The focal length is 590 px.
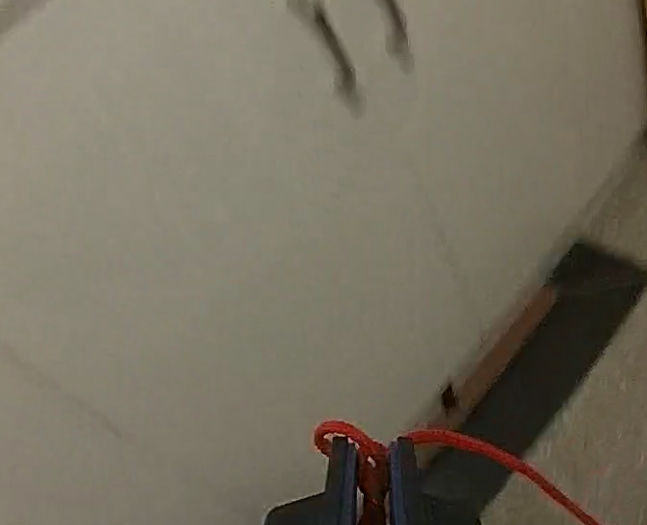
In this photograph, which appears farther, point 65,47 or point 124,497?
point 124,497

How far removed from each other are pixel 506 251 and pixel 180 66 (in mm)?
522

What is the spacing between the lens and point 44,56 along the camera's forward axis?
343 mm

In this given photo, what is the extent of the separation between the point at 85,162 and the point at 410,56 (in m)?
0.32

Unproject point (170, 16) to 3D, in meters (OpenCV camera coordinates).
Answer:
(-0.111, -0.175, 0.387)

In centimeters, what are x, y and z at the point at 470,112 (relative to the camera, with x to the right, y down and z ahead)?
(15.9, -16.6, 62.1)

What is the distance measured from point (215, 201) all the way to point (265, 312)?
0.13 m

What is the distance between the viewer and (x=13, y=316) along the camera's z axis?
39.3cm

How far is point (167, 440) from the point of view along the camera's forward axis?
52.7cm

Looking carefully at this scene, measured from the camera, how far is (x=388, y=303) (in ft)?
2.16

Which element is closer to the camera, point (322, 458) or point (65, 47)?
point (65, 47)

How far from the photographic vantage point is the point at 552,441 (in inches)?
29.48

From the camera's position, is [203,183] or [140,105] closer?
[140,105]

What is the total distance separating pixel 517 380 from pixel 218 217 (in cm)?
55.8

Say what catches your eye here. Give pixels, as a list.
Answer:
- knotted red string [370, 484]

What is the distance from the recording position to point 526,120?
690 millimetres

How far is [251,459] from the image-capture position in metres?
0.61

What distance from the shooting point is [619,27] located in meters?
0.76
